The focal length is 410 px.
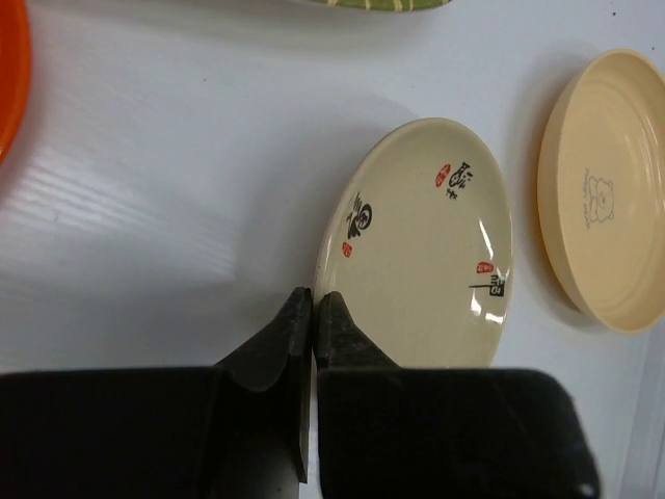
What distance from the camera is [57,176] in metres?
0.132

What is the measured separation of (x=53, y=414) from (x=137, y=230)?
125 millimetres

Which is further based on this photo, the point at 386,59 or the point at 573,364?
the point at 573,364

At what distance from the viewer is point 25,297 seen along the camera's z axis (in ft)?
0.419

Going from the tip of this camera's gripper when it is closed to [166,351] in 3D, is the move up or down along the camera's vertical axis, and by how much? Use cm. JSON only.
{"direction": "down", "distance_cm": 1.9}

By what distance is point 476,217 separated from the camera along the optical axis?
0.217 metres

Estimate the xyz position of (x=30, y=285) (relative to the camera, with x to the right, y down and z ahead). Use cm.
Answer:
(-9.8, 0.9, 12.9)

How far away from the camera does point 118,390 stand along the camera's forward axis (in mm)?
33

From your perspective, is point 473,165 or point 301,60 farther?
point 473,165

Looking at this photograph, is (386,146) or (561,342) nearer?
(386,146)

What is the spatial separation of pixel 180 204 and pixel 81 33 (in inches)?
2.53

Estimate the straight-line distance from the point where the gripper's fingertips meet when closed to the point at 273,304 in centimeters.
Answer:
3.0

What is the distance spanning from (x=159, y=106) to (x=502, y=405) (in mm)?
156

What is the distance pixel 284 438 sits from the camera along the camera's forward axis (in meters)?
0.084

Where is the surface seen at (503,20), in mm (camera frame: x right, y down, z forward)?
(105, -148, 253)

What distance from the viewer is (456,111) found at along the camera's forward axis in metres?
0.229

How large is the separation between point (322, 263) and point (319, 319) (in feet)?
0.070

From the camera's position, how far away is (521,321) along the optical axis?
0.259 meters

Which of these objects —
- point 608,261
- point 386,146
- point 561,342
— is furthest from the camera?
point 608,261

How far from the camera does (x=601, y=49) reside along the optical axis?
0.314 m

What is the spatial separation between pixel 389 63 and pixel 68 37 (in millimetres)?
138

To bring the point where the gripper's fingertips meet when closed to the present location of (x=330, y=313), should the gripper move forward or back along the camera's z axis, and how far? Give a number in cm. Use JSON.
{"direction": "back", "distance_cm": 3.1}

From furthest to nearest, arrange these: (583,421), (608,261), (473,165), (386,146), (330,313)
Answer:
1. (608,261)
2. (473,165)
3. (386,146)
4. (330,313)
5. (583,421)

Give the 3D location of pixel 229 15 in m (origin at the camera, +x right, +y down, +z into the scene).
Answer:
(-0.043, -0.097, 0.162)

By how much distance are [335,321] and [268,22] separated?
13.4cm

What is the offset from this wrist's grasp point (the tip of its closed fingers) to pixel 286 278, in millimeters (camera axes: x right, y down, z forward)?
(-15, -7, 25)

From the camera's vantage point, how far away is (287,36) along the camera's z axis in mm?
175
